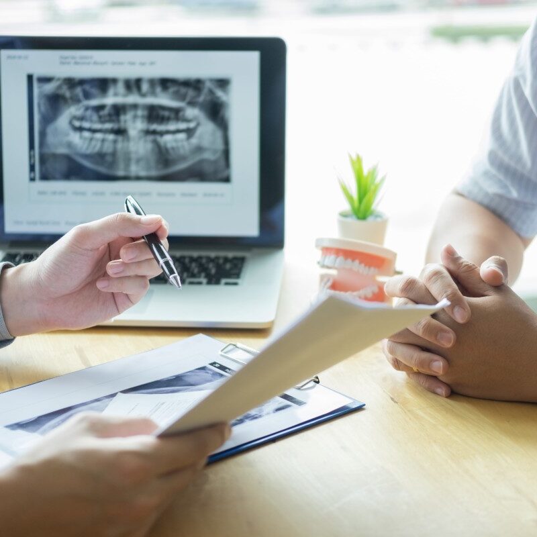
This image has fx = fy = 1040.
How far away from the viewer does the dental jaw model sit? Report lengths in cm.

About 122 centimeters.

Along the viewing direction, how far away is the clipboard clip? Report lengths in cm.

About 110 centimeters.

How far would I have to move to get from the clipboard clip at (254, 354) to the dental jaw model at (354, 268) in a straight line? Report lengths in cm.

About 19 centimeters.

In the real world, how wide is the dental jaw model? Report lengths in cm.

About 7 centimeters.

